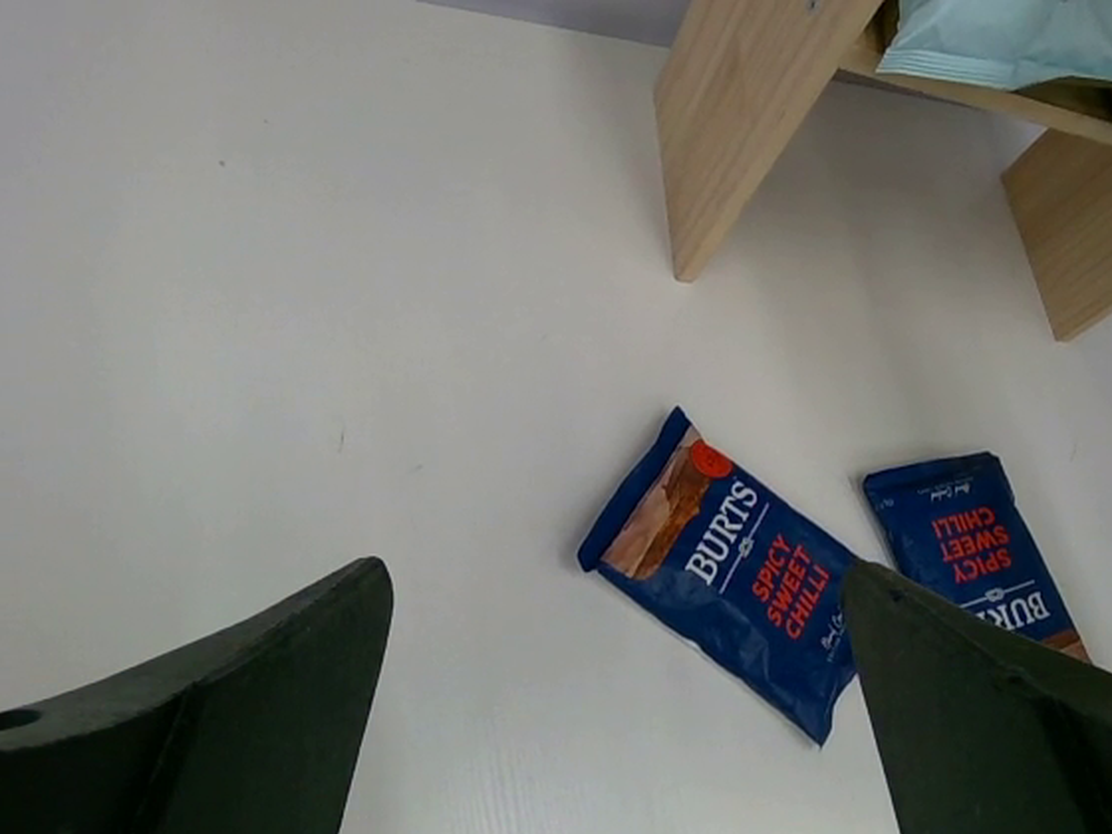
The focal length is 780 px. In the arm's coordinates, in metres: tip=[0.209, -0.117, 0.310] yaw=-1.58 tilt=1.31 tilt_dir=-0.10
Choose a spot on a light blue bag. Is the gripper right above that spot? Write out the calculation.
Light blue bag: pixel (1001, 44)
Where the gripper would land: (440, 742)
Offset right in the image ≈ 0.221 m
Offset up in the image ≈ 0.332 m
Image right, in the arm's axes = (cos(yaw), sin(yaw)) = (cos(-1.58), sin(-1.58)) = (-0.009, -1.000)
Image up, in the arm's axes = (-sin(yaw), cos(yaw)) = (1.000, -0.009)
Move = offset right * image right + offset up * image up = 0.221 * (-0.009, -1.000) + 0.332 * (1.000, -0.009) = (0.330, -0.224) m
Target = tip + move = (0.209, -0.117) + (0.330, -0.224) = (0.539, -0.341) m
Length of the move = sqrt(0.330^2 + (-0.224)^2) = 0.399 m
Lined up (within 0.02 m)? 0.399 >= 0.02, so no
